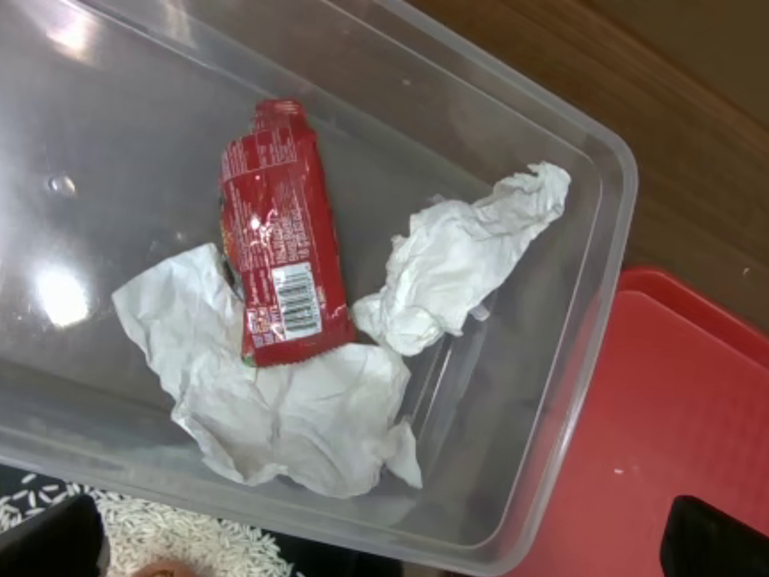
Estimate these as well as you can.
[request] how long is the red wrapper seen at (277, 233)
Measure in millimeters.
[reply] 114 millimeters
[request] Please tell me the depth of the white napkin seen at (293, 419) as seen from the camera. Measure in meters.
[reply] 0.262 meters
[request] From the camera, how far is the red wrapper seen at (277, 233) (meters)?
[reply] 0.251 meters
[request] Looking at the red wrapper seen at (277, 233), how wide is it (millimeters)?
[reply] 48 millimeters
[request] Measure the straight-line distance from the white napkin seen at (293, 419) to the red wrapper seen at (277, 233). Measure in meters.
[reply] 0.084 meters
